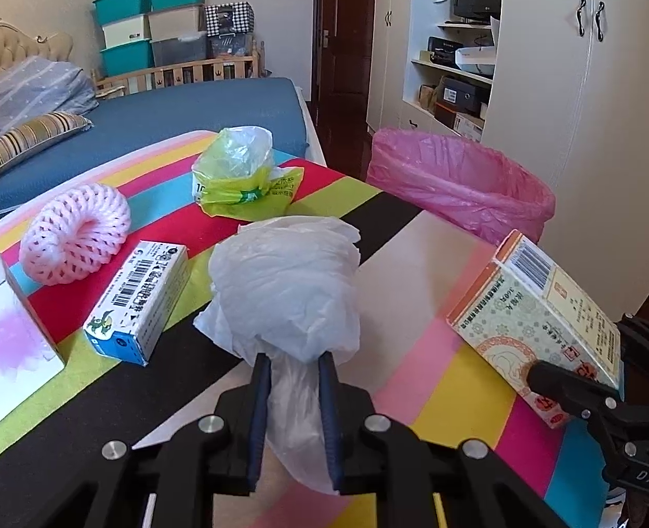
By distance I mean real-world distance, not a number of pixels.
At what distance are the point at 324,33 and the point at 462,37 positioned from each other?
203.8cm

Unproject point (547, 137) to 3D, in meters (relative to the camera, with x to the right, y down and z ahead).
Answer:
(0.683, -0.390, 0.740)

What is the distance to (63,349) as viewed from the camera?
136 millimetres

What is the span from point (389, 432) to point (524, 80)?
1168 millimetres

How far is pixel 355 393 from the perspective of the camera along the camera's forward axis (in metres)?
0.092

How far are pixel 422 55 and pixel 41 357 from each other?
2215 mm

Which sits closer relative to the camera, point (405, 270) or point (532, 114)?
point (405, 270)

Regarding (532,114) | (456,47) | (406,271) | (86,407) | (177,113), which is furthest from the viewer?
(456,47)

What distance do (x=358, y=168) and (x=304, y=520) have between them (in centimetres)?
232.4

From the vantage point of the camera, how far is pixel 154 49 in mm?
2300

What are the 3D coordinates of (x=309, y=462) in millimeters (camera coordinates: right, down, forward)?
(-4, 68, 95)

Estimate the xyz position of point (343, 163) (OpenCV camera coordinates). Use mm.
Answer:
(152, -756, 2324)

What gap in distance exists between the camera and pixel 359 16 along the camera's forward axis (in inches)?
111.61

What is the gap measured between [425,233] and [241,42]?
317.8cm

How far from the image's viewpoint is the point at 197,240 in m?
0.224

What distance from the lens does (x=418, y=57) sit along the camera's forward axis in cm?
170.9

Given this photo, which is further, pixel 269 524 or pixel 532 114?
pixel 532 114

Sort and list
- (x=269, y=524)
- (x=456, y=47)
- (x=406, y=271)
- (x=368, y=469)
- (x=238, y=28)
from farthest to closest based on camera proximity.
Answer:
(x=238, y=28) → (x=456, y=47) → (x=406, y=271) → (x=269, y=524) → (x=368, y=469)

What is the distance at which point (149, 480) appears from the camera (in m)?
0.057

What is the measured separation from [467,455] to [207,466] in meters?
0.064

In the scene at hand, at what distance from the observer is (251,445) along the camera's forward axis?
7.1cm

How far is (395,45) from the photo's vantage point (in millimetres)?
1870

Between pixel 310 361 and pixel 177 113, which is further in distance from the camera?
pixel 177 113
